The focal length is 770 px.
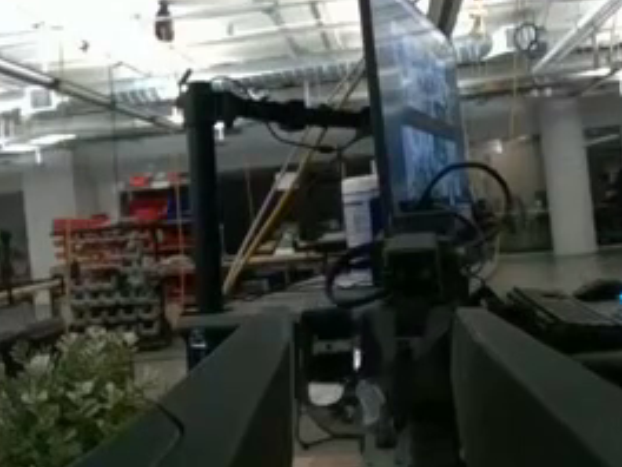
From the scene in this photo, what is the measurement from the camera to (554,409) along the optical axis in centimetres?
7.5

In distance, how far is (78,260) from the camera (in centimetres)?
429.3

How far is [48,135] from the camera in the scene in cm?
505.9

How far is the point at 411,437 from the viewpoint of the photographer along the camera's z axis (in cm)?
65.3

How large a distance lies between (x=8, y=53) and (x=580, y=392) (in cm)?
533.3

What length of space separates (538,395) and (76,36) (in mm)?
5243

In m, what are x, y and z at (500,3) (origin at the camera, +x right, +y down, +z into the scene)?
(1.190, -1.447, 4.754)

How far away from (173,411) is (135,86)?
5278 mm

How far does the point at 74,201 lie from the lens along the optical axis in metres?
5.134

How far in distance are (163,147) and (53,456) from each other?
185.96 inches

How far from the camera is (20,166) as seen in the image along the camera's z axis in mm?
5103

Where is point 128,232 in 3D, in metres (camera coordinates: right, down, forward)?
(-1.041, -0.010, 4.340)

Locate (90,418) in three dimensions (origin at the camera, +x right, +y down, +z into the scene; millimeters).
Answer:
(-155, 130, 540)

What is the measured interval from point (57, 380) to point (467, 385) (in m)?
0.480

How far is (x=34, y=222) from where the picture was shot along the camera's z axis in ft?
16.843

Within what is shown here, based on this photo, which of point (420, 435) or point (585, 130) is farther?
point (585, 130)

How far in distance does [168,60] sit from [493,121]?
2.196m

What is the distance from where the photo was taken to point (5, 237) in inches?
189.02

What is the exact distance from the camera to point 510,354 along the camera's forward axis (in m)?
0.089
